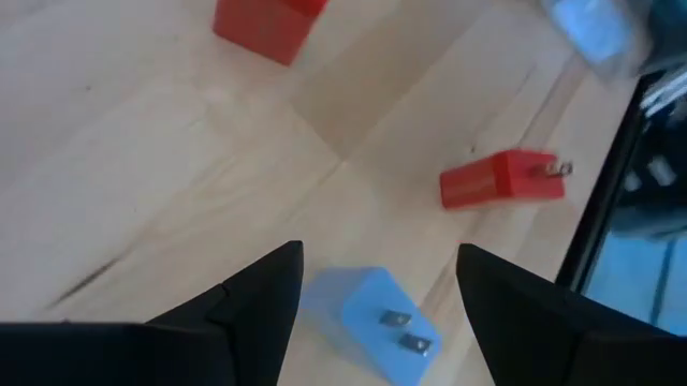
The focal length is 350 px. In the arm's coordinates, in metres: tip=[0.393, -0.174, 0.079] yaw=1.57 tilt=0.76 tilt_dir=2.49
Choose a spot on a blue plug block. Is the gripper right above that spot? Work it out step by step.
Blue plug block: pixel (351, 295)
Spot straight below the gripper: (287, 266)
Gap right in the picture ≈ 0.006 m
Gap up in the picture ≈ -0.013 m
Picture right, in the arm's axes = (cos(yaw), sin(yaw)) = (cos(1.57), sin(1.57)) = (0.001, 1.000)
Picture up, in the arm's axes = (-sin(yaw), cos(yaw)) = (-1.000, 0.001)
Move = gap right · picture right + gap up · picture up = 0.006 · (0.001, 1.000) + (-0.013) · (-1.000, 0.001) = (0.013, 0.006) m
Target = tip + move = (0.393, -0.174) + (0.013, 0.006) = (0.406, -0.168) m
Length of the move = √(0.013² + 0.006²) = 0.014 m
Lined up (within 0.02 m)? 0.014 < 0.02, so yes
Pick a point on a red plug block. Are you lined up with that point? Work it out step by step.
Red plug block: pixel (519, 175)
Spot straight below the gripper: (287, 266)
Gap right in the picture ≈ 0.108 m
Gap up in the picture ≈ 0.048 m
Picture right, in the arm's axes = (cos(yaw), sin(yaw)) = (cos(1.57), sin(1.57)) = (0.001, 1.000)
Picture up, in the arm's axes = (-sin(yaw), cos(yaw)) = (-1.000, 0.001)
Move = gap right · picture right + gap up · picture up = 0.108 · (0.001, 1.000) + 0.048 · (-1.000, 0.001) = (-0.048, 0.108) m
Target = tip + move = (0.393, -0.174) + (-0.048, 0.108) = (0.345, -0.066) m
Length of the move = √((-0.048)² + 0.108²) = 0.118 m
Lined up (within 0.02 m)? 0.118 ≥ 0.02, so no
